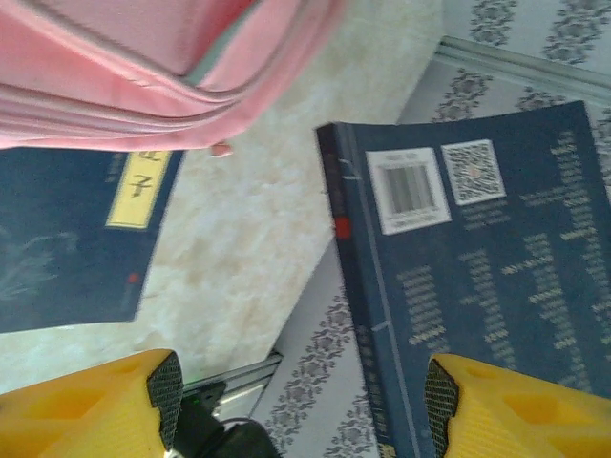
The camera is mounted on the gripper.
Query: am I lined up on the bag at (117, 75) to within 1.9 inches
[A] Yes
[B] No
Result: [B] No
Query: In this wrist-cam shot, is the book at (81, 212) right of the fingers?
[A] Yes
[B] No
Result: [B] No
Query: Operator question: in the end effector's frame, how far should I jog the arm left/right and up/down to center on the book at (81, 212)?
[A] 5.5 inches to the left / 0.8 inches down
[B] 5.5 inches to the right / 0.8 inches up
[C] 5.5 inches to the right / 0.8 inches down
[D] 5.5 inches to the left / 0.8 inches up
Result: [A] 5.5 inches to the left / 0.8 inches down
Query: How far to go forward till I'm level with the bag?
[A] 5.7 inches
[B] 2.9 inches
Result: [B] 2.9 inches
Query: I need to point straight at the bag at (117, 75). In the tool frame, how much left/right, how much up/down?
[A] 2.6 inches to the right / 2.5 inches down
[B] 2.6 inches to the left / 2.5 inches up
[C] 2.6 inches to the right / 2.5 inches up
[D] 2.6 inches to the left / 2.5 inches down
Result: [B] 2.6 inches to the left / 2.5 inches up
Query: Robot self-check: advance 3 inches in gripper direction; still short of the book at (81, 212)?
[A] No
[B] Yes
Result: [B] Yes
